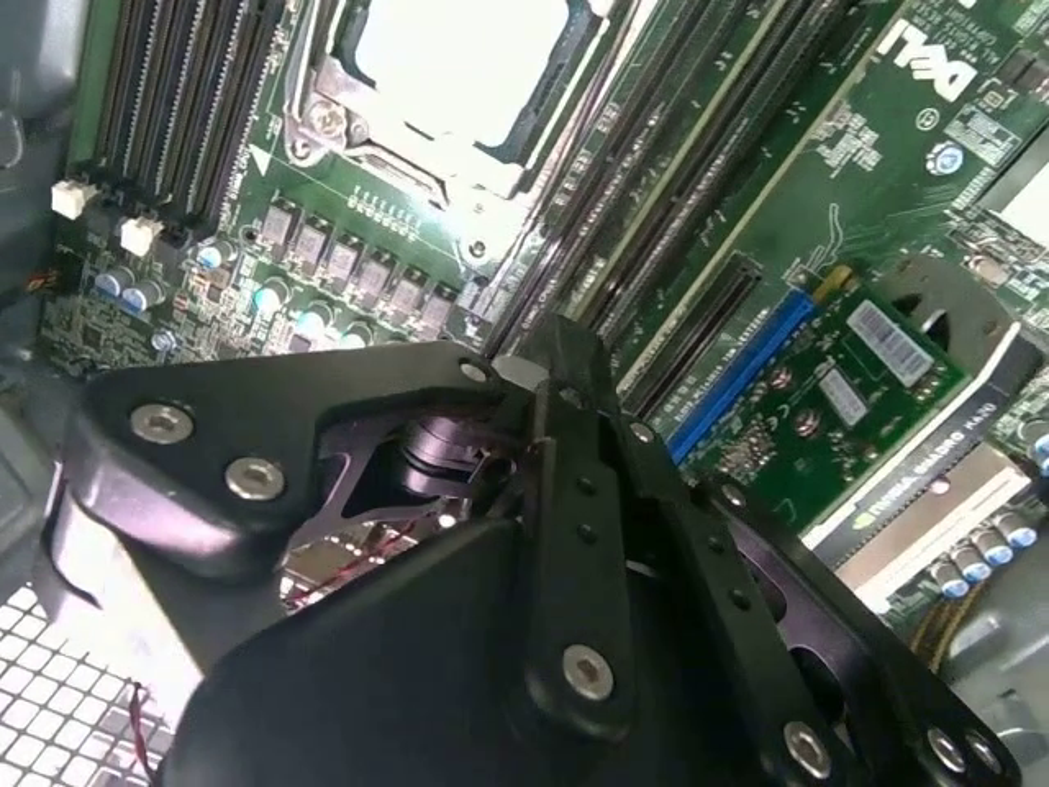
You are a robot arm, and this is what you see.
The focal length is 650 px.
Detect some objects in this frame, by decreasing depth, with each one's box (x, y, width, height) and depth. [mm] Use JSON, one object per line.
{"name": "green motherboard", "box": [41, 0, 1008, 564], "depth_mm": 178}
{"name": "green expansion card", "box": [688, 279, 281, 256], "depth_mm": 147}

